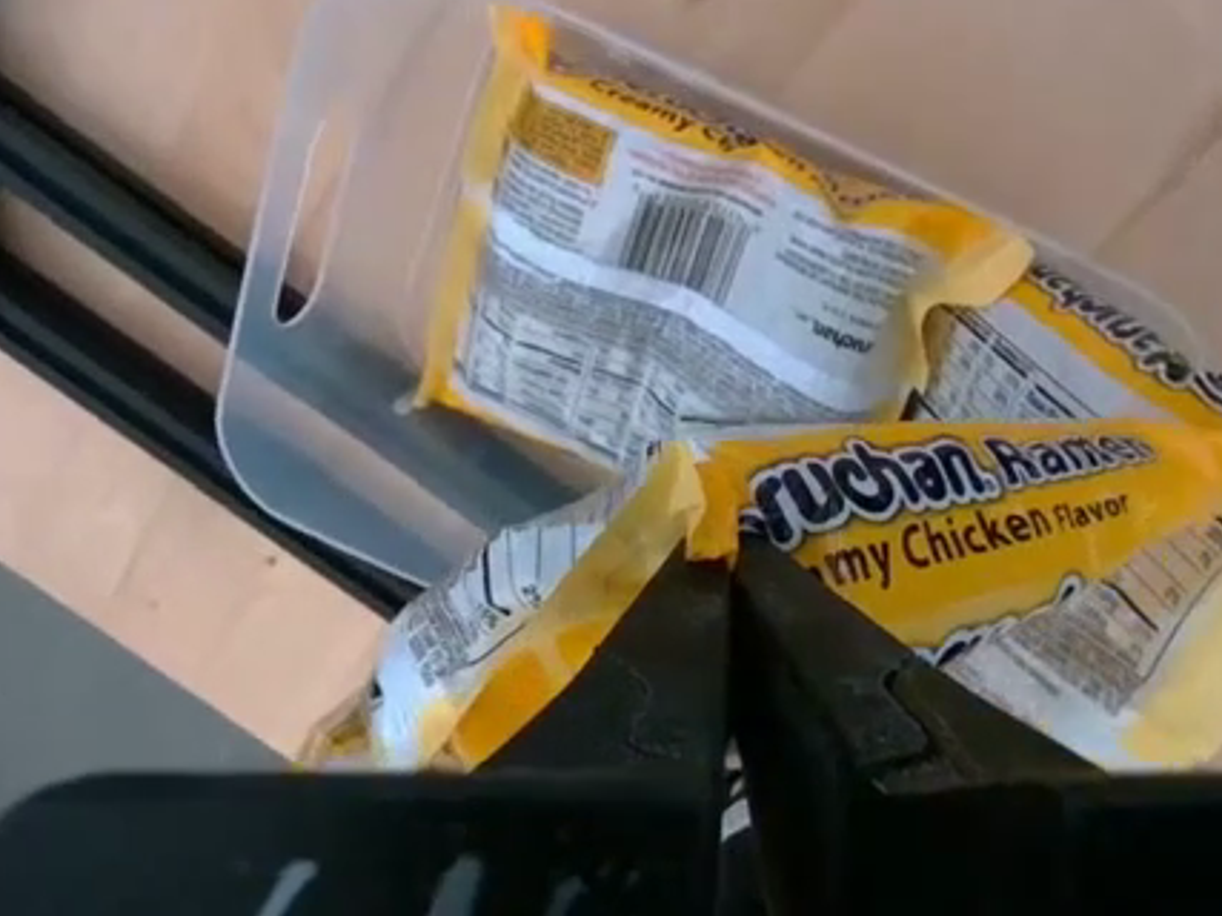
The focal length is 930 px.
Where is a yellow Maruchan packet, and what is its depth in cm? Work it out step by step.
Position in the image: (682, 267)
Edge pixels: (459, 202), (892, 397)
Size in pixels = √((892 - 459)² + (397 - 202)²) = 475 px
Physical size ≈ 12.6 cm
Depth = focal length × physical size / size in pixels = 930 × 12.6 / 475 = 24.7 cm
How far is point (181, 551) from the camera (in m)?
0.353
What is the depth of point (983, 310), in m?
0.200
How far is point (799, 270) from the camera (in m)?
0.213
